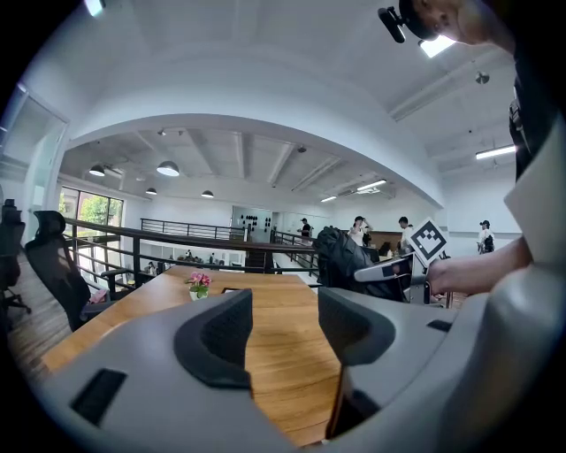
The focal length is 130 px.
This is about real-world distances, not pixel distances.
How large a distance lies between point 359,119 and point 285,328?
7.633ft

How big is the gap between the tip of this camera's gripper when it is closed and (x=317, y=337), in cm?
47.2

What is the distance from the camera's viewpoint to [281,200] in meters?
5.988

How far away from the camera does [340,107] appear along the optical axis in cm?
130.6

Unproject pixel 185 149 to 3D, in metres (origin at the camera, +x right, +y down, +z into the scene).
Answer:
(-3.233, -2.516, 3.487)

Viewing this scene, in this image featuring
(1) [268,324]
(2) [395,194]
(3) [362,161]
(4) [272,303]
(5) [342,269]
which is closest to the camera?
(5) [342,269]

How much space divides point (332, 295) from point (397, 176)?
8.232 feet

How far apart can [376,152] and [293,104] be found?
1231 mm

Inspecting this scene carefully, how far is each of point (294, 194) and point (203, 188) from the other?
4.035 m

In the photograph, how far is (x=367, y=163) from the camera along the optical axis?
154.9cm

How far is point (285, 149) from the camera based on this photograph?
3644 millimetres

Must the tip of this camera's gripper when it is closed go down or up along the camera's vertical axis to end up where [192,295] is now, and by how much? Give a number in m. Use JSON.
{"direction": "down", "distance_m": 0.239}

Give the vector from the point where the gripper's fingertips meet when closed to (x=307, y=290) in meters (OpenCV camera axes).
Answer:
(0.149, 0.366, 0.696)

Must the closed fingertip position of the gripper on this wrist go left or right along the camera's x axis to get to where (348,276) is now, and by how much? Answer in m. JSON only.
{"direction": "right", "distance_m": 0.127}

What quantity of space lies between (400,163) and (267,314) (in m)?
2.633

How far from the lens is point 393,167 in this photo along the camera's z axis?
1.561m

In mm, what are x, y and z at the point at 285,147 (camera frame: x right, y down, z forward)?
(62, -2291, 3563)

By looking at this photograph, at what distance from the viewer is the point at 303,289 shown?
0.815 metres

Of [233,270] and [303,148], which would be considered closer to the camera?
[233,270]

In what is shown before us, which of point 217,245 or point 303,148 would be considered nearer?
point 217,245

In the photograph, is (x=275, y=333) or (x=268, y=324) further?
(x=268, y=324)

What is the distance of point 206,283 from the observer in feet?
1.672

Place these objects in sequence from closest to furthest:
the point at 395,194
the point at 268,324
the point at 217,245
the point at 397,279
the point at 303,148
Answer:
the point at 397,279
the point at 268,324
the point at 217,245
the point at 303,148
the point at 395,194

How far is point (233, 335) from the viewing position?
0.063m

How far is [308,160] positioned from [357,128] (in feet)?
9.595

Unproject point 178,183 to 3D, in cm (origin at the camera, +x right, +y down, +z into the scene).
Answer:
(-461.0, -186.3, 485.3)

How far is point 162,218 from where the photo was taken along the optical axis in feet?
15.991
